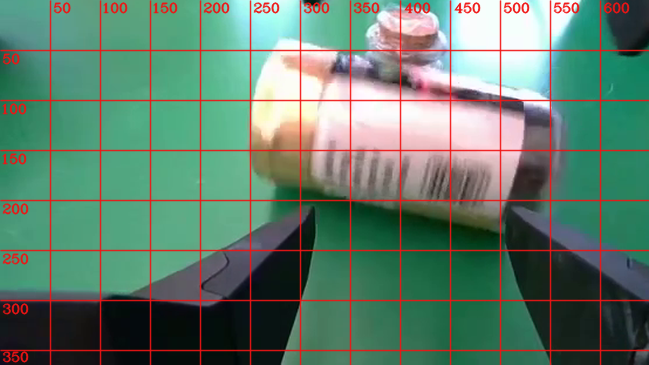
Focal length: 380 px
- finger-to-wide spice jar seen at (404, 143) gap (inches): 1.2
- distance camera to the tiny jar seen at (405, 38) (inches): 5.4
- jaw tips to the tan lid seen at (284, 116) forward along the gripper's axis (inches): 1.3
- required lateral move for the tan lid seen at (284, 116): left
